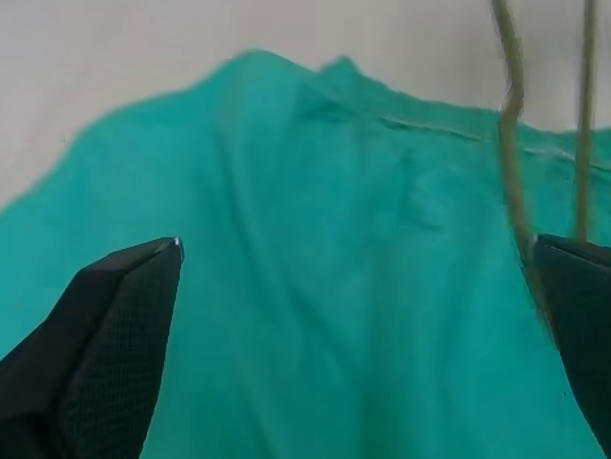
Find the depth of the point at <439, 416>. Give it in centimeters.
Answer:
Approximately 18.5 centimeters.
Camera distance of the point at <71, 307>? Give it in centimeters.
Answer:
Roughly 7.1 centimeters.
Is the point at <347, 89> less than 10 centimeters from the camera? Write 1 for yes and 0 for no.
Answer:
0
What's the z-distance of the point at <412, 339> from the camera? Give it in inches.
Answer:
About 7.8 inches from the camera.
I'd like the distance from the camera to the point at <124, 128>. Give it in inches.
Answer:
10.4 inches.
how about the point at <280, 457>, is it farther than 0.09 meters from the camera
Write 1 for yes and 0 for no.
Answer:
1
